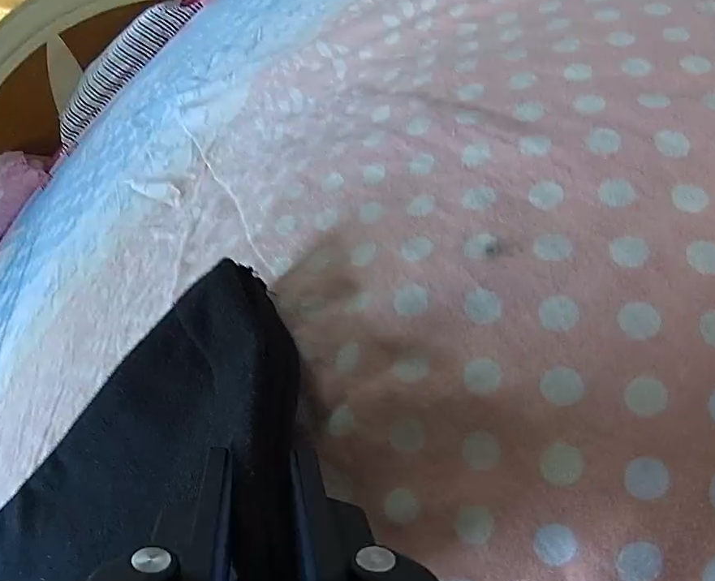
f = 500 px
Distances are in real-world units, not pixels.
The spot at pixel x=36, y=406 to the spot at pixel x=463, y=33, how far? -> 37.5 centimetres
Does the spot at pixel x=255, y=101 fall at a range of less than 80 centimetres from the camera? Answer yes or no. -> yes
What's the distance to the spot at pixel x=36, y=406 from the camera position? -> 31.5 centimetres
